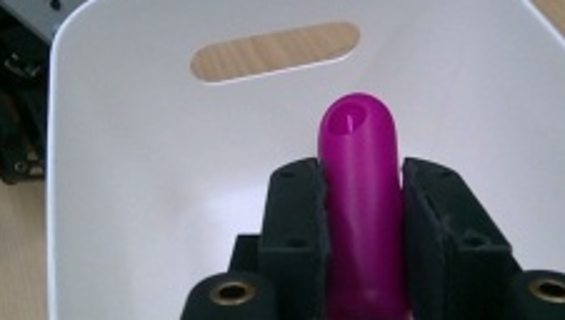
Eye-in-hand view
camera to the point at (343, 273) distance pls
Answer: 9.0 cm
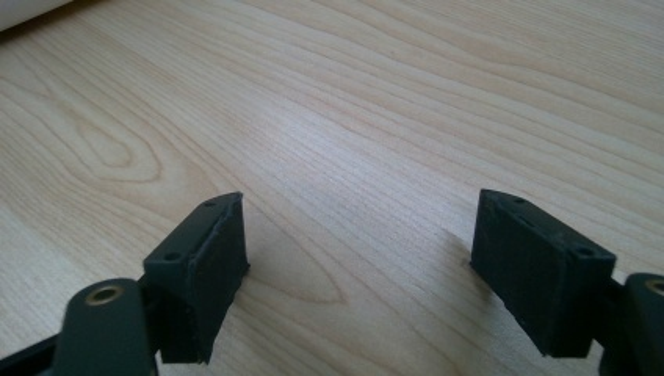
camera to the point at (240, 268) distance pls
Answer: 9.4 cm
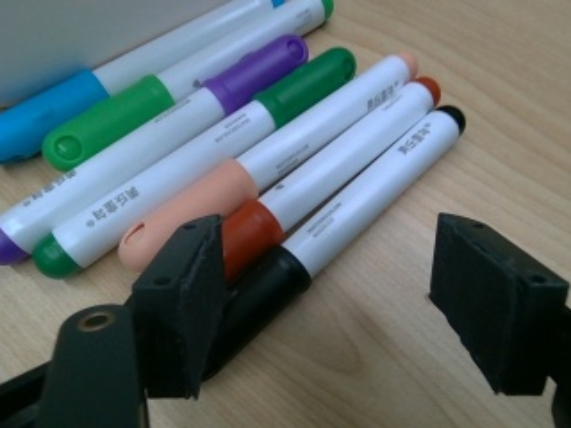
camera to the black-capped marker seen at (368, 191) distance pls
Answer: 12.9 cm
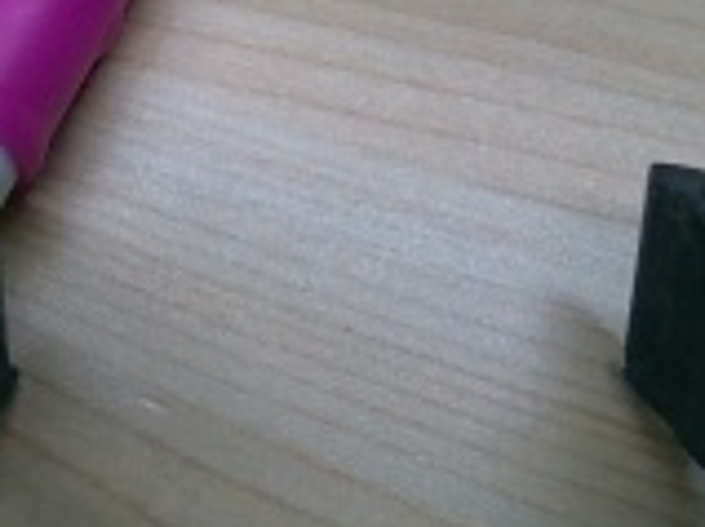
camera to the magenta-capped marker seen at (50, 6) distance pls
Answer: 10.7 cm
